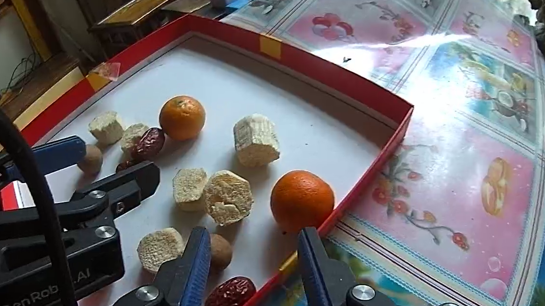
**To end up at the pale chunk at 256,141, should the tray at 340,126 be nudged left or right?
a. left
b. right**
a

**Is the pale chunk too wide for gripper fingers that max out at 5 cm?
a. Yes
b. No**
b

